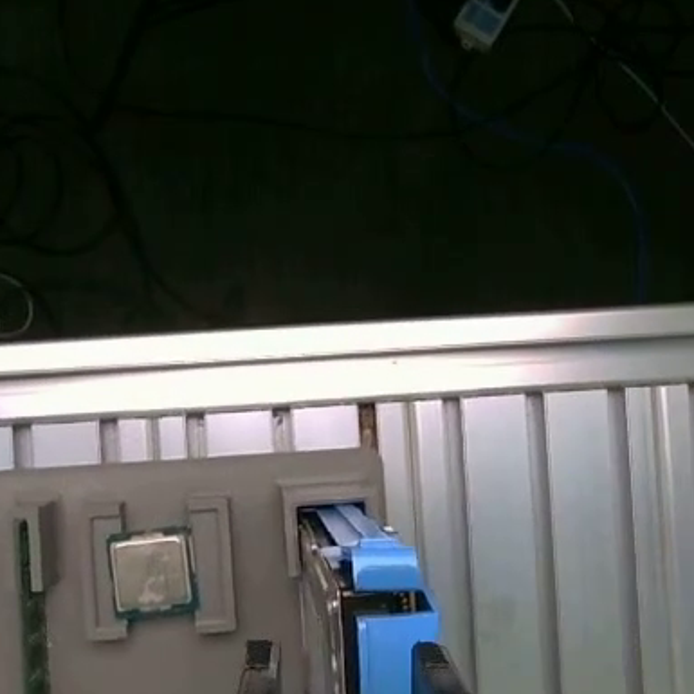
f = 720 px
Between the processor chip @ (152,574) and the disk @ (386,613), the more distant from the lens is the processor chip.
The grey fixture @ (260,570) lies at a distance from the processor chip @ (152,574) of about two inches.
